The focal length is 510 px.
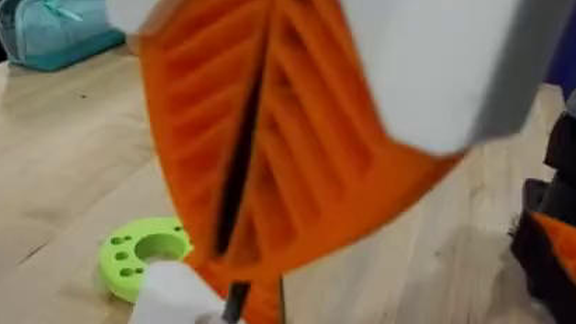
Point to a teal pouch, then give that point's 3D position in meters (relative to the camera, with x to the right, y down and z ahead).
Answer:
[60,20], at (-0.292, -0.181, 0.668)

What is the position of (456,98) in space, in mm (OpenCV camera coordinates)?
(28, -10, 87)

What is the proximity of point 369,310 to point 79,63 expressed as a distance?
0.535 m

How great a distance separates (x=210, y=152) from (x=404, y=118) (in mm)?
59

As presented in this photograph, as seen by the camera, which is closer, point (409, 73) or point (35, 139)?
point (409, 73)

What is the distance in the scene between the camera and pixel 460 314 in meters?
0.373

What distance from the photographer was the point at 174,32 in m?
0.134

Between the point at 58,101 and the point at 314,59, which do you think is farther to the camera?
the point at 58,101

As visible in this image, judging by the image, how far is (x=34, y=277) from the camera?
1.191 ft

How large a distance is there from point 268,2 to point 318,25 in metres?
0.016

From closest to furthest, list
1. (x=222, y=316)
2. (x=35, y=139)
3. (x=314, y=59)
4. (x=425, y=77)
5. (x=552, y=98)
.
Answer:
(x=425, y=77), (x=314, y=59), (x=222, y=316), (x=35, y=139), (x=552, y=98)

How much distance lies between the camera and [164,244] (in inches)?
15.42

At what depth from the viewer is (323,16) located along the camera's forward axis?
0.349 feet

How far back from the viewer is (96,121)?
0.567 meters

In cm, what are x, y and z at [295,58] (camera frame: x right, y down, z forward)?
(0.1, -2.3, 11.4)

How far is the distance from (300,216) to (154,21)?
0.063 metres

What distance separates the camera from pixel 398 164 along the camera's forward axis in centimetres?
10.1

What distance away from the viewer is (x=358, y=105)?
4.07 inches
